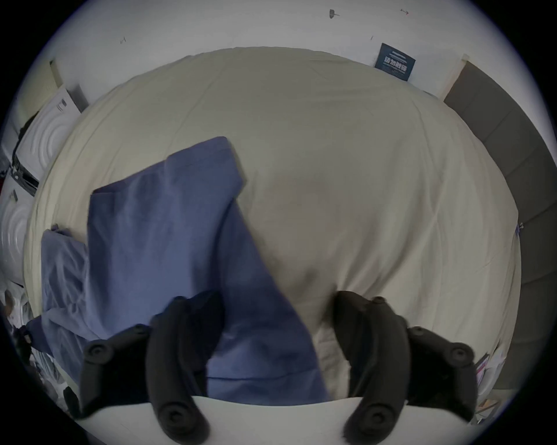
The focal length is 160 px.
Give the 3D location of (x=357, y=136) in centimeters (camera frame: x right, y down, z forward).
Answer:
(8.5, -9.2, 14.9)

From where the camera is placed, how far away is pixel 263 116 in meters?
0.155

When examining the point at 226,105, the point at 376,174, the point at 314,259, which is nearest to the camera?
the point at 314,259

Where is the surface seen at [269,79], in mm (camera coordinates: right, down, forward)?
(-14, -231, 199)

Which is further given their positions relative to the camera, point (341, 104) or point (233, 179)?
point (341, 104)

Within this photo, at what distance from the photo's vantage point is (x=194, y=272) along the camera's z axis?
0.104 m

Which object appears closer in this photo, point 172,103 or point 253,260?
point 253,260

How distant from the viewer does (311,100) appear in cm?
17.3

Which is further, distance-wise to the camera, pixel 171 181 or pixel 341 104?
pixel 341 104

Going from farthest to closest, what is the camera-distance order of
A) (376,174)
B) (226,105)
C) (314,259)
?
(226,105)
(376,174)
(314,259)

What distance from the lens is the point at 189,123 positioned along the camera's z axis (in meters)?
0.153

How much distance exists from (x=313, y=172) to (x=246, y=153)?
0.060 meters

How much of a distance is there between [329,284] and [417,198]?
12.3cm

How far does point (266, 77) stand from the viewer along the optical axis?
0.202m

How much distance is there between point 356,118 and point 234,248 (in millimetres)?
202

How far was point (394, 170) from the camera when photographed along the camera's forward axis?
0.134 meters

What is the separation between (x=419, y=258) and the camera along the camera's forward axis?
0.104 metres

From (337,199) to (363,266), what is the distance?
0.054m

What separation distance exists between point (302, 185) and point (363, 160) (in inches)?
2.79

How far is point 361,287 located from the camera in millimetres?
103

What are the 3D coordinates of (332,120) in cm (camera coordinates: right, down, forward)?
(6.1, -11.6, 15.7)

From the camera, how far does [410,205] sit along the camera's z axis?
0.121m

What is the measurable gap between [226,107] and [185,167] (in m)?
0.100
